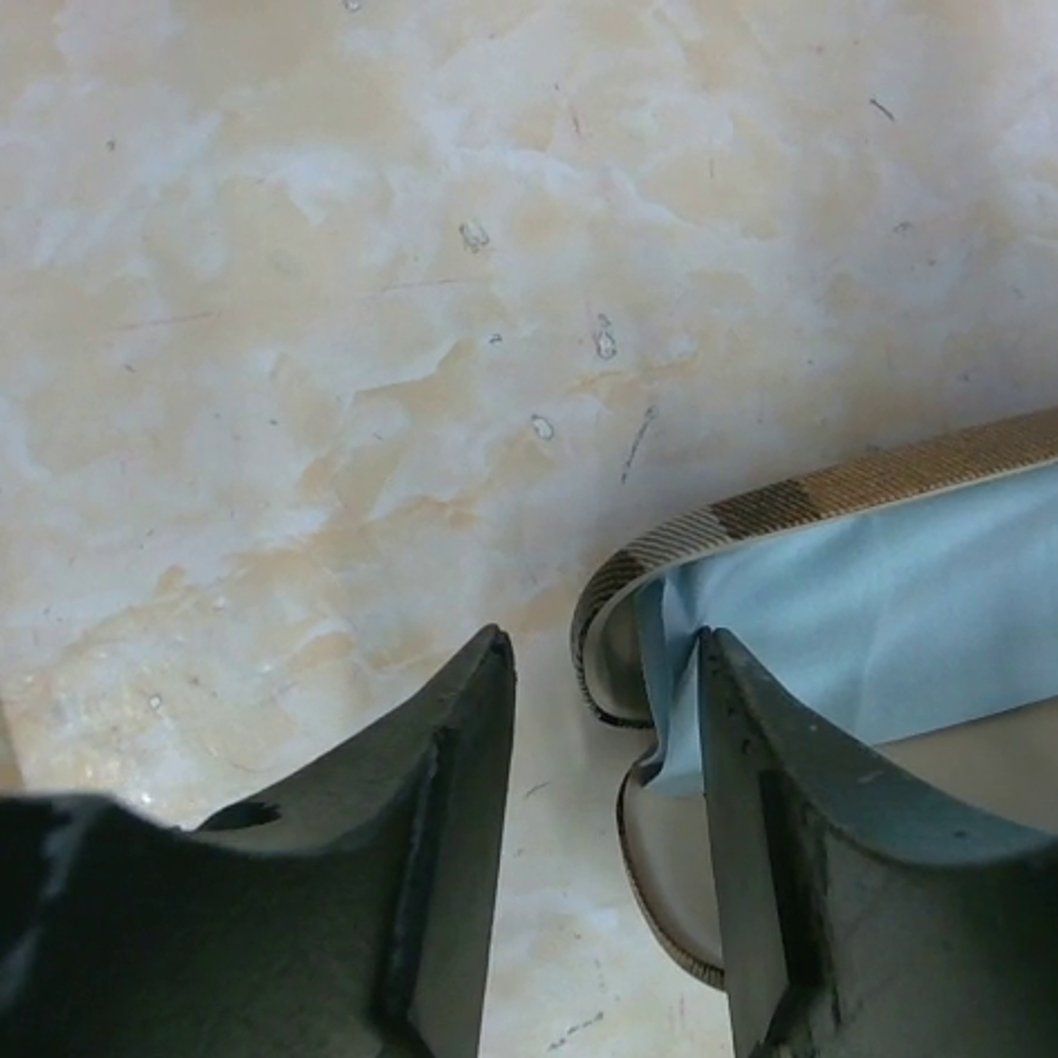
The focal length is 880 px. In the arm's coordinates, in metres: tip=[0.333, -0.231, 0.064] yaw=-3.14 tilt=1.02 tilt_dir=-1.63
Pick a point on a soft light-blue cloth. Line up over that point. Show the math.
Soft light-blue cloth: at (985, 599)
Going straight down, the gripper lands at: (601, 653)
Error right in the picture ≈ 0.080 m
Error up in the picture ≈ 0.011 m
Picture right, in the arm's axes = (cos(yaw), sin(yaw)) = (cos(-3.14), sin(-3.14)) = (-1.000, -0.002)
Picture up, in the arm's axes = (-sin(yaw), cos(yaw)) = (0.002, -1.000)
Move = error right × picture right + error up × picture up = 0.080 × (-1.000, -0.002) + 0.011 × (0.002, -1.000) = (-0.080, -0.011) m
New position = tip + move = (0.333, -0.231) + (-0.080, -0.011) = (0.253, -0.242) m
Distance to move = √((-0.080)² + (-0.011)²) = 0.081 m
Lined up already (within 0.02 m)? 0.081 ≥ 0.02, so no
